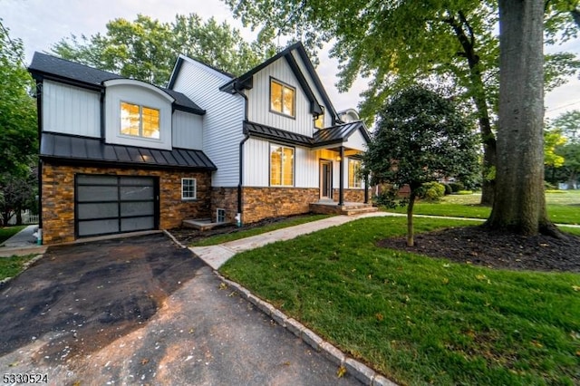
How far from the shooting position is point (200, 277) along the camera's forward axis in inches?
181

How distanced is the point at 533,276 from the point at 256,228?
6.98m

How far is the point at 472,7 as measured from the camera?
901 centimetres

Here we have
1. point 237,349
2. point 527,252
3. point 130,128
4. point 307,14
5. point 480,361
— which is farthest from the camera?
point 130,128

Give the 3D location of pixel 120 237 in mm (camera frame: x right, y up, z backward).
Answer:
(-6309, -1674, -8312)

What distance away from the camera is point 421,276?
3.56m

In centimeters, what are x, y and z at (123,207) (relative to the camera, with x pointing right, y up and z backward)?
(-672, -60, -900)

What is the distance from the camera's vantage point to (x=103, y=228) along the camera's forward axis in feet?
28.2

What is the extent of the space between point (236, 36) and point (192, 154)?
1703 cm

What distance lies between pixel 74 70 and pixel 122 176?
4.91 metres

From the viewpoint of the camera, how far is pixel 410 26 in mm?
6680

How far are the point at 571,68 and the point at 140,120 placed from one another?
1919 centimetres

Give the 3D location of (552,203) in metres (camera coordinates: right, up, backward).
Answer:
(16.55, -0.66, -14.05)

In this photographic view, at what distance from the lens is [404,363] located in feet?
6.90

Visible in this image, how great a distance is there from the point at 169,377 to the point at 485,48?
1683 cm

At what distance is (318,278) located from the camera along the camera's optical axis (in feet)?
13.0

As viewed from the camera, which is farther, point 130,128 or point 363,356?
point 130,128

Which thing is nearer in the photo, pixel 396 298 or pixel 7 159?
pixel 396 298

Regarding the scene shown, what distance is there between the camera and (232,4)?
321 inches

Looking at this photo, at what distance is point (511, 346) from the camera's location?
2195 mm

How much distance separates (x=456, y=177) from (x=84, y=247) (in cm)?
1027

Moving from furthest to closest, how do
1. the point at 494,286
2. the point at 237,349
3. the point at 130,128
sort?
the point at 130,128
the point at 494,286
the point at 237,349

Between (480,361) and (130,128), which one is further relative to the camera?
(130,128)
